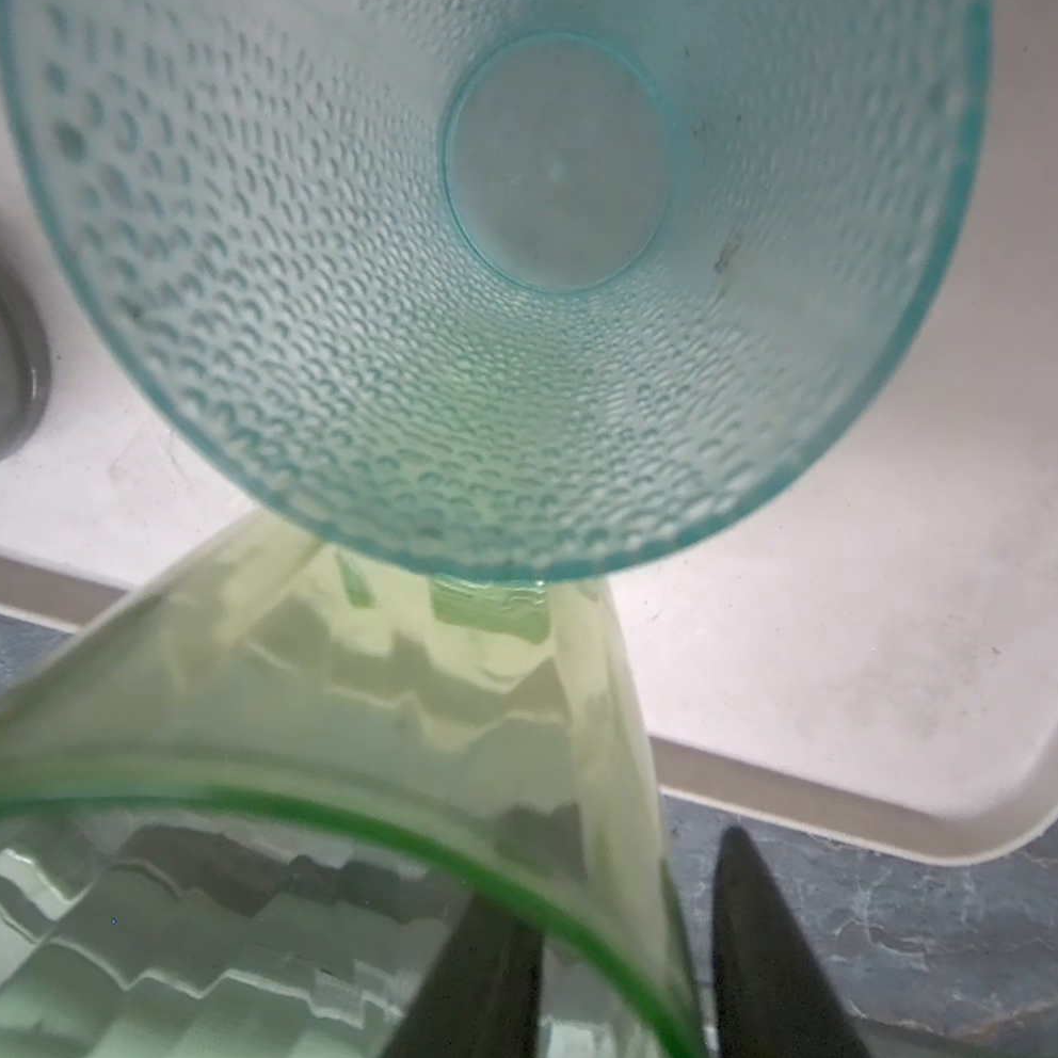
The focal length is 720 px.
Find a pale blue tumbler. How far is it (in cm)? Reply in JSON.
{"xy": [498, 111], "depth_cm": 16.3}
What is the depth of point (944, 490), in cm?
19.7
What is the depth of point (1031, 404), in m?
0.19
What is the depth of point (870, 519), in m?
0.20
